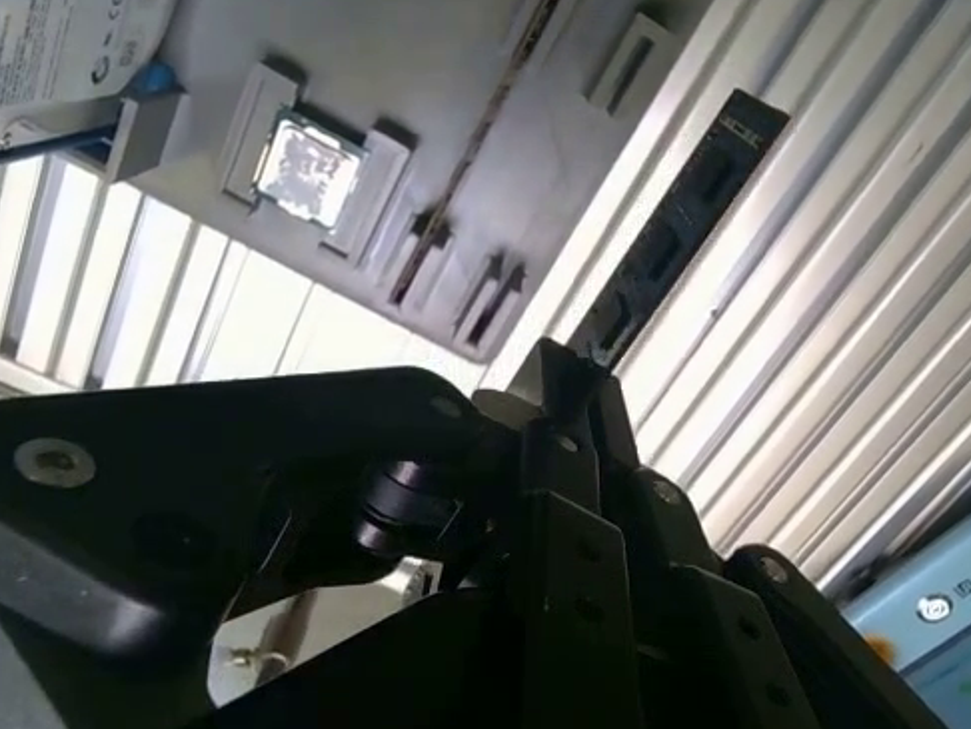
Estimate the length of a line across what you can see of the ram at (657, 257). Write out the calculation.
Real span ≈ 5.3 cm
Edge pixels: (592, 353), (763, 103)
Span in the image = √((763 - 592)² + (353 - 103)²) = 303 px
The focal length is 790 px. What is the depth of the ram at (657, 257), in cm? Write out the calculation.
Distance from the camera = focal length · real span / span in the image = 790 · 5.3 / 303 = 13.8 cm
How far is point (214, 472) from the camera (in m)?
0.081
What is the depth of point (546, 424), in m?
0.126
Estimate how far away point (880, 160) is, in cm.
31.8
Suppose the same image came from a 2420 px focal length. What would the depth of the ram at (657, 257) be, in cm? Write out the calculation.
Distance from the camera = focal length · real span / span in the image = 2420 · 5.3 / 303 = 42.3 cm
